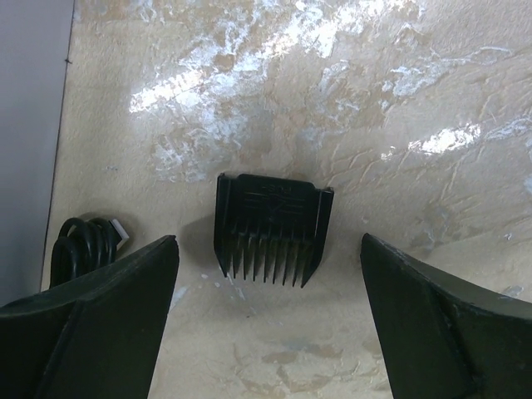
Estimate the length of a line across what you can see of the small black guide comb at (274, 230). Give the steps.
Actual size: about 5.0 cm
Opposite edges: (214, 222), (325, 238)
Size in the image = sqrt((325 - 214)^2 + (238 - 222)^2) = 112 px
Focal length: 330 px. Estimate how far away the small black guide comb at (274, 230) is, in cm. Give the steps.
Distance from the camera = focal length * actual size / size in the image = 330 * 5.0 / 112 = 14.7 cm
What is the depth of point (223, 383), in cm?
18.6
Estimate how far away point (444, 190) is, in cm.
14.2
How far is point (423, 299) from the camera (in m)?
0.089
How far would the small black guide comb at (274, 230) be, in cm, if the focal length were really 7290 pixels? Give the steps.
Distance from the camera = focal length * actual size / size in the image = 7290 * 5.0 / 112 = 325.4 cm
